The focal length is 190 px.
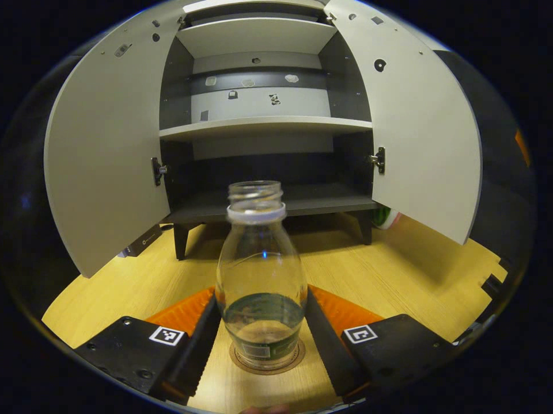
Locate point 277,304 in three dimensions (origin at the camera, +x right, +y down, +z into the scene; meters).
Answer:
(0.002, 0.063, 0.092)

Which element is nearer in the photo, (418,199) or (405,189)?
(418,199)

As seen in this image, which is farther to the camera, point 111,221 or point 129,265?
point 129,265

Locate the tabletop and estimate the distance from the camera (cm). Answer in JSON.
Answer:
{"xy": [411, 276], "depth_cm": 28.3}

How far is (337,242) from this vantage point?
44.7 centimetres

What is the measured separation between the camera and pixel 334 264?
14.24 inches

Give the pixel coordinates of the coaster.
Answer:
(268, 371)

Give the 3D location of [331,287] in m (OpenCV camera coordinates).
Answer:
(0.103, 0.164, 0.296)

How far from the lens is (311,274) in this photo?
337 mm

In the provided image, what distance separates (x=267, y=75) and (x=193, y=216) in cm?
58.5

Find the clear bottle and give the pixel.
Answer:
[261,276]

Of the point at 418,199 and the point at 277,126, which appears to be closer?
the point at 418,199

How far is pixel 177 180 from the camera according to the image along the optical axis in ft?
1.268

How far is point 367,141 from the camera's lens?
362 millimetres

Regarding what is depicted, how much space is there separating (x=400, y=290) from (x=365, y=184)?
10.99 inches

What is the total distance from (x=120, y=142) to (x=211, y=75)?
0.513 m

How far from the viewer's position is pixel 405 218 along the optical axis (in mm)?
552

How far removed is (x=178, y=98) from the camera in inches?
15.05

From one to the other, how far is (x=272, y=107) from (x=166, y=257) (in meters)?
0.608

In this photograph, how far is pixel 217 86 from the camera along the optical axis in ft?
1.565
